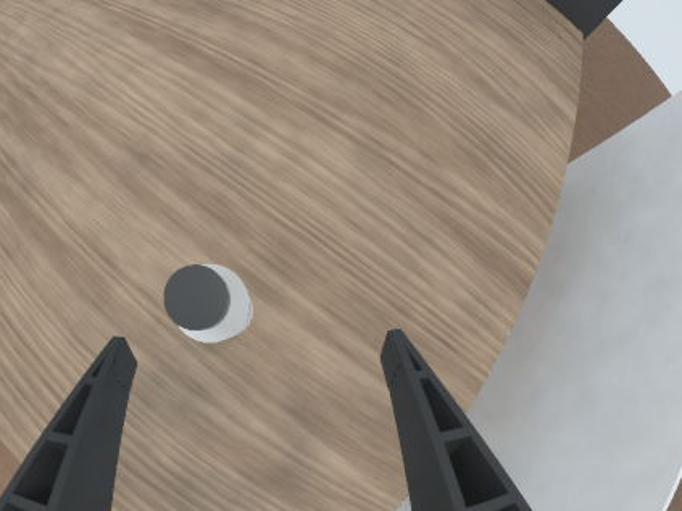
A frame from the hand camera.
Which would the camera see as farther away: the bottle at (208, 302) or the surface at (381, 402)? surface at (381, 402)
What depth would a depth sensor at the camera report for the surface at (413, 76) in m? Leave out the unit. 0.368
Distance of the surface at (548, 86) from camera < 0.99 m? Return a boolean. True
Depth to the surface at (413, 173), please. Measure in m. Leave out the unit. 0.337
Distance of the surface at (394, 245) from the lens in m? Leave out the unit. 0.316
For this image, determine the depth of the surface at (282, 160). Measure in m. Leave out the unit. 0.308
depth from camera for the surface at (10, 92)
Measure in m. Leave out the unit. 0.250
